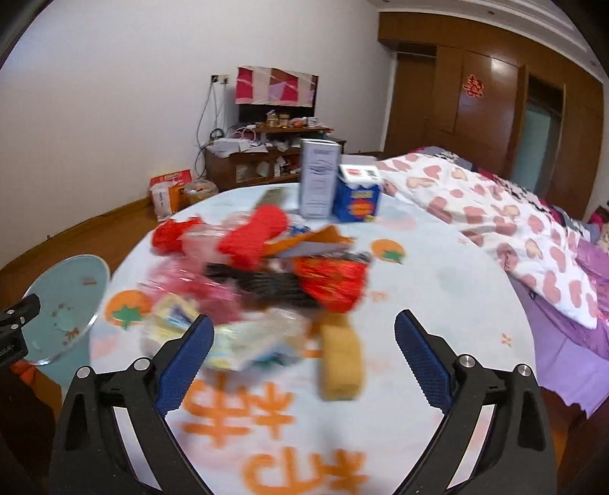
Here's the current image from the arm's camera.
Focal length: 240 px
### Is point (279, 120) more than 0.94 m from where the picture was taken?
Yes

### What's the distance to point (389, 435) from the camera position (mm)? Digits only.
127

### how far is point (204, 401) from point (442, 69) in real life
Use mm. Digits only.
3904

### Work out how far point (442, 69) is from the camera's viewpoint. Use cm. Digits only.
218.6

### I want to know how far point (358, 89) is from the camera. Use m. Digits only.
2.814

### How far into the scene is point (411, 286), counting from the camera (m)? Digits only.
0.276

